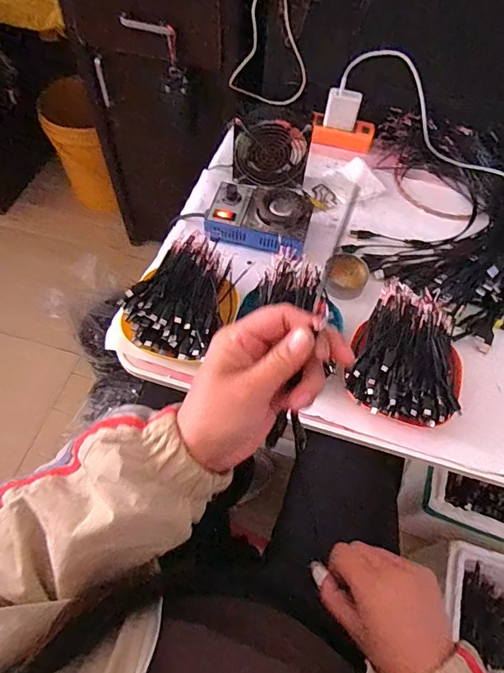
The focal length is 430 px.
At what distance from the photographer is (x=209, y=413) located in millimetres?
274

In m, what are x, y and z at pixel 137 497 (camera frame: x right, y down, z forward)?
(-0.069, 0.098, 0.263)

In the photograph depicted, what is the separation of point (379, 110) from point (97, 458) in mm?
748

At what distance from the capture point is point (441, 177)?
753 millimetres

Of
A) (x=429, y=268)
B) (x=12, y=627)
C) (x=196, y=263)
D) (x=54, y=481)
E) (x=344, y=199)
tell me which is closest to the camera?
(x=12, y=627)

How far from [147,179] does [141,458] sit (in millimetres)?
1005

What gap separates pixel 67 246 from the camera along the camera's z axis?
1446 millimetres

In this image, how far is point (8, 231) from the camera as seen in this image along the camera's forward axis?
137.7 centimetres

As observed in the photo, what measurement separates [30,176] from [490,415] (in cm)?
141.8

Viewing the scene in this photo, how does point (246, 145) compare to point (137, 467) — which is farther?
point (246, 145)

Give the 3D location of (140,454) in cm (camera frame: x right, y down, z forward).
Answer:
(-7.1, 7.5, 27.6)

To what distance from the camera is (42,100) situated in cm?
112.8

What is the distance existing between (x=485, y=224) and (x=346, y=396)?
398 millimetres

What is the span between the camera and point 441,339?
1.732 ft

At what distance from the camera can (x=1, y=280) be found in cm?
138.1

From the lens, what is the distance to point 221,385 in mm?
277

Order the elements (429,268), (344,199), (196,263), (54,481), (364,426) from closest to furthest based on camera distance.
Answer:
(54,481), (364,426), (196,263), (429,268), (344,199)

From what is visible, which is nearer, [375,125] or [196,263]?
[196,263]

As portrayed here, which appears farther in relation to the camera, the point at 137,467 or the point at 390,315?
the point at 390,315

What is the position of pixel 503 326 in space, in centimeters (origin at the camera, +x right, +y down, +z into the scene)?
(34.4, -1.3, 59.1)

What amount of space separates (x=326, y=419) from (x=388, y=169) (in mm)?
490

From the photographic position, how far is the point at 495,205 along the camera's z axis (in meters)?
0.698

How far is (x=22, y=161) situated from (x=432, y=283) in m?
1.268
